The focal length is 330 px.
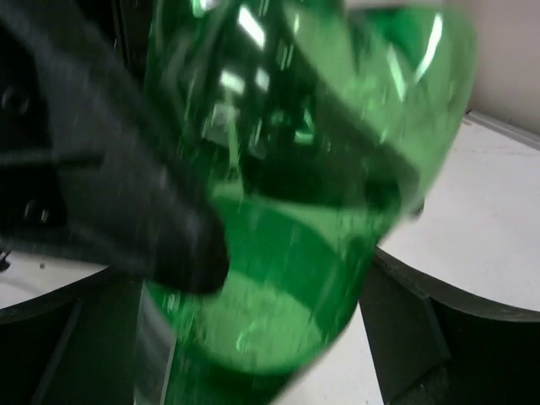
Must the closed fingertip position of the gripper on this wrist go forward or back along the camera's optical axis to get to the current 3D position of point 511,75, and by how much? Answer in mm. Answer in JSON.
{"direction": "forward", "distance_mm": 498}

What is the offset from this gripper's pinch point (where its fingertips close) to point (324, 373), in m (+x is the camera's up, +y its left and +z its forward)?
(-0.220, -0.080, 0.321)

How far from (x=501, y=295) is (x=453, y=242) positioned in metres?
0.110

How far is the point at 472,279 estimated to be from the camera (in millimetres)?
477

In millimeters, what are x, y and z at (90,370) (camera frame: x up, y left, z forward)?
(-43, 47, 86)

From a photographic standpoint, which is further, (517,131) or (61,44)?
(517,131)

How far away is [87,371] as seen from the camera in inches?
3.32

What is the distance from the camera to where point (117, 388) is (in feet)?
0.331

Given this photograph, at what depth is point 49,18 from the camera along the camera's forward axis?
0.067m

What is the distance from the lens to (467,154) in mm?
662

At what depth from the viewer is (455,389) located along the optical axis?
69 mm

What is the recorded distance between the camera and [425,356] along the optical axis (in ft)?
0.259

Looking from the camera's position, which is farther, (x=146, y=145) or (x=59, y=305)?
(x=59, y=305)

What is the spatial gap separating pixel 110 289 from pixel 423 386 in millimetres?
88

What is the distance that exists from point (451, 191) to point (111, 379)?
64.3 centimetres

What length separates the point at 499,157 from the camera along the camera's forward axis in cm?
62.4

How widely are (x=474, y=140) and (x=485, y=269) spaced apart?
12.73 inches

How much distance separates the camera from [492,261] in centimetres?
48.5

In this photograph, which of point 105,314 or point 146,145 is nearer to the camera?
point 146,145

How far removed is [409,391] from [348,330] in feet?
1.456

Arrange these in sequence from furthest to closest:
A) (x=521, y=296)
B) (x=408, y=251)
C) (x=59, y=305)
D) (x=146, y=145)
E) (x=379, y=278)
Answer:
(x=408, y=251), (x=521, y=296), (x=379, y=278), (x=59, y=305), (x=146, y=145)

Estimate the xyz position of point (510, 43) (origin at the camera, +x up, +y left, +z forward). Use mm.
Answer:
(301, -446, 615)

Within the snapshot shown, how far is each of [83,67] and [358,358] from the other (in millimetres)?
496

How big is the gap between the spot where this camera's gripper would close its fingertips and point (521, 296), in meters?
0.452

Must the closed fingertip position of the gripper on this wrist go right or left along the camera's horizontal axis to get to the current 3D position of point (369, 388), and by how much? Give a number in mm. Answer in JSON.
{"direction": "right", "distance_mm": 132}

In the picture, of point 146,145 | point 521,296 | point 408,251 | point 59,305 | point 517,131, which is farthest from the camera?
point 517,131

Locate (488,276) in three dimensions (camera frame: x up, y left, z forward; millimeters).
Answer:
(-102, -310, 472)
